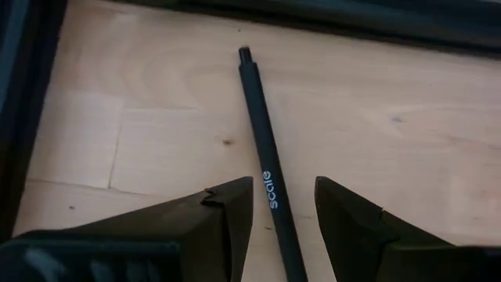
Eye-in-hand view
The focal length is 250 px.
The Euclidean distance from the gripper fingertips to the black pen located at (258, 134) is 3 centimetres.
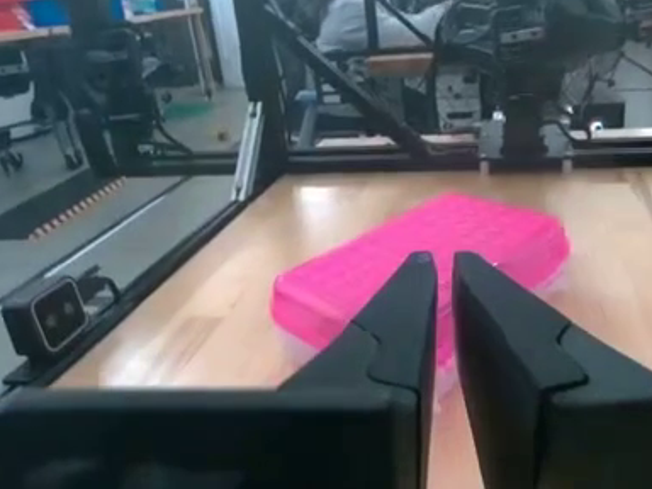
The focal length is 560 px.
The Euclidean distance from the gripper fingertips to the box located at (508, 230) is 32 centimetres.
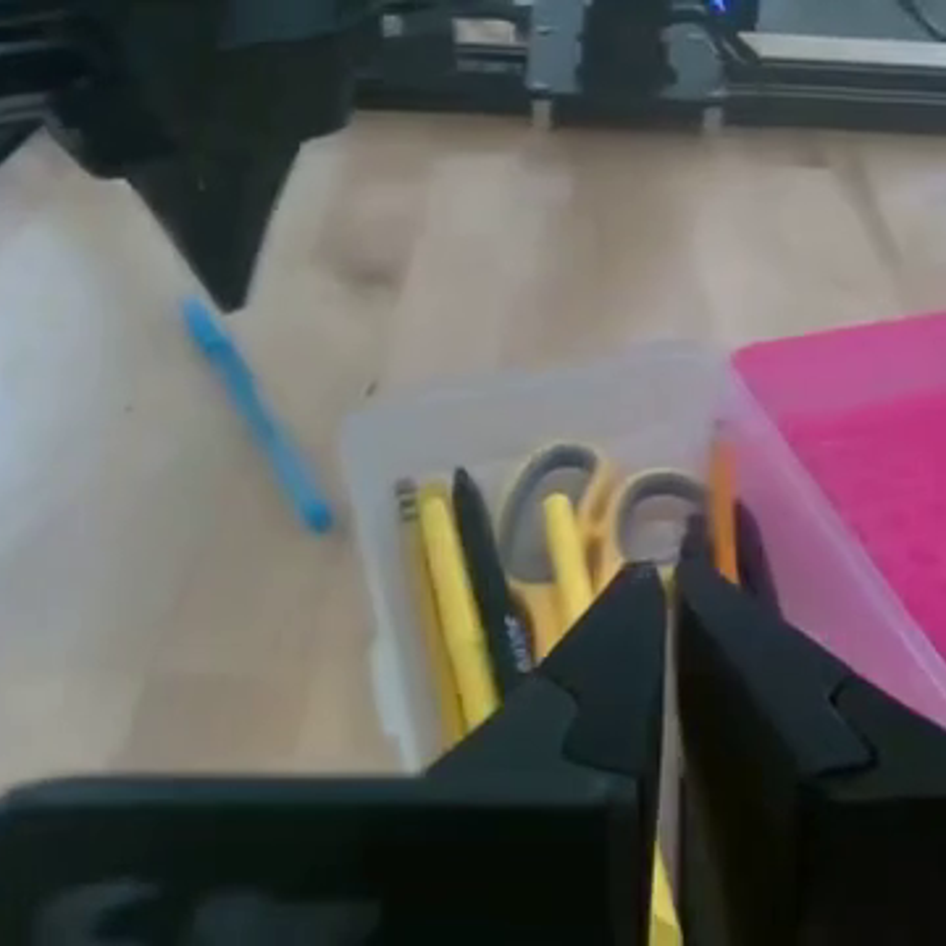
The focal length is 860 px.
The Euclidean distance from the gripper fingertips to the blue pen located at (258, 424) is 25 centimetres.
